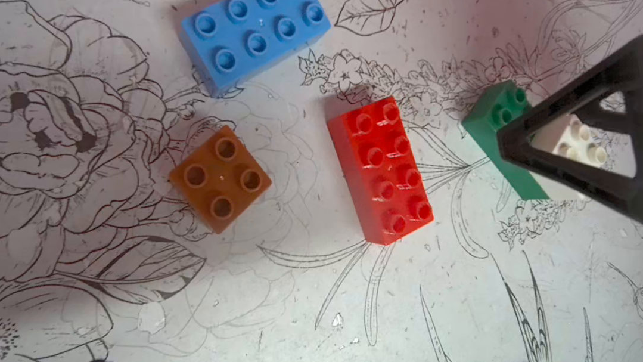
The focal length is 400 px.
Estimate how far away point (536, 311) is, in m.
0.249
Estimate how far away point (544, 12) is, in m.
0.276
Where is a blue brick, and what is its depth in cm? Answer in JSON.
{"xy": [255, 28], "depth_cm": 18.1}
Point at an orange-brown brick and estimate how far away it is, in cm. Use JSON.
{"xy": [220, 179], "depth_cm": 17.0}
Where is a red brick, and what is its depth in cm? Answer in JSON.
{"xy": [382, 166], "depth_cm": 19.9}
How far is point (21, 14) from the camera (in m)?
0.167
